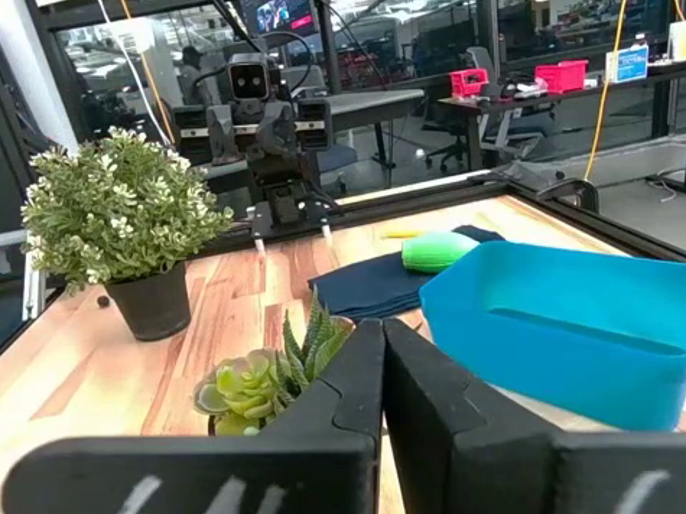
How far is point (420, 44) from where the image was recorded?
134.92 inches

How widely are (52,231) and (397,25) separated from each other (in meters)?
3.453

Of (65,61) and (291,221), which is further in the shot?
(65,61)

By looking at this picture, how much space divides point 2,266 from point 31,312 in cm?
127.8

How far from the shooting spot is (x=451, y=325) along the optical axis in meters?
0.360

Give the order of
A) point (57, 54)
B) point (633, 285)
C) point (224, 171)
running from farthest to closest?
point (57, 54) > point (224, 171) > point (633, 285)

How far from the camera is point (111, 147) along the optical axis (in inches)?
17.69

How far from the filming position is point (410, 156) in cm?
372.5

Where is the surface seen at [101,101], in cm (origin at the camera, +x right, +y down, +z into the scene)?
(-175.5, -112.8, 338.1)

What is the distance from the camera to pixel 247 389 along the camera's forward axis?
0.271 meters

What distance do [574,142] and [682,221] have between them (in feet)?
4.891

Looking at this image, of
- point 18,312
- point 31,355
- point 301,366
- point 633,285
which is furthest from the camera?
point 18,312

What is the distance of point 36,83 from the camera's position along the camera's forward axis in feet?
9.648

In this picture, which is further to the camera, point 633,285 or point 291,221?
point 291,221

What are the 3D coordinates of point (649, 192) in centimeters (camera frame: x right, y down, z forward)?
(206.0, -43.2, 314.5)

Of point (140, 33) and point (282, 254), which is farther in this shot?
point (140, 33)

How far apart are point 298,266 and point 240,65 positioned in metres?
0.261

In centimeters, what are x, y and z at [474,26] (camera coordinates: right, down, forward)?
(96.2, -169.0, 343.1)

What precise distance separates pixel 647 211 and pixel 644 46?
966mm

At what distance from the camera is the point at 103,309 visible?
2.017 ft

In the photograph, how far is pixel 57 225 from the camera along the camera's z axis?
421 mm

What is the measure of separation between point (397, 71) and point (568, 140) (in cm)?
158.2

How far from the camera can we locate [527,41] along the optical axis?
3.356 meters
